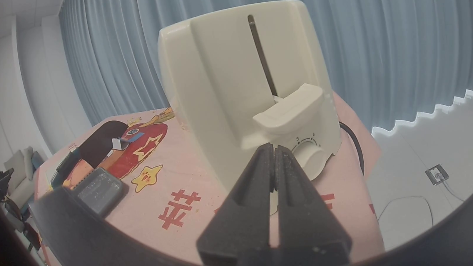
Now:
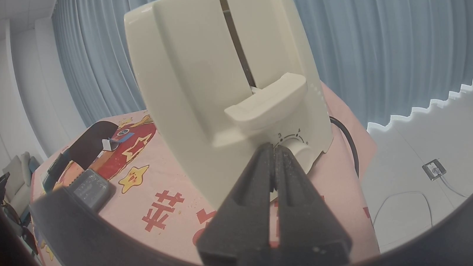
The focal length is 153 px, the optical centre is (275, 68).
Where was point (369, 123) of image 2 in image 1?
[373, 127]
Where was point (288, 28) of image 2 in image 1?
[306, 43]
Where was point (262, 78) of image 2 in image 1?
[282, 88]
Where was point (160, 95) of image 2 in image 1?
[196, 105]
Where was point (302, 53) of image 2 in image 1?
[318, 65]
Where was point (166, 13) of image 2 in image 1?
[202, 30]
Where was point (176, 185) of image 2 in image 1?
[192, 184]
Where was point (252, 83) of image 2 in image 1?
[274, 92]
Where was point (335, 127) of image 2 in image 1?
[344, 132]
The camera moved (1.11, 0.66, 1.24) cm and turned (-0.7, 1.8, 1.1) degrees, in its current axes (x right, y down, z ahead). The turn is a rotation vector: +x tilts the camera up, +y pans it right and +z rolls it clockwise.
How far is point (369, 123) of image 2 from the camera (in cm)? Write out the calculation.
In image 1: (373, 127)
Lens distortion: too large to triangulate
Depth by eye ≈ 100.8 cm
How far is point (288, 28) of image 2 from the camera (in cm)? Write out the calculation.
In image 1: (306, 43)
Lens distortion: small
With the camera's turn undone = (306, 43) rotated by (0.7, -1.8, -1.1) degrees = (301, 41)
Parallax in x = 301 − 288 = 13 px
Pixels from centre = 301 − 275 = 26 px
Depth = (focal length × move right − pixels from centre × move ahead) / parallax = (153 × 1.11 − 26 × 1.24) / 13 = (169.83 − 32.24) / 13 = 137.59 / 13 = 10.6 cm
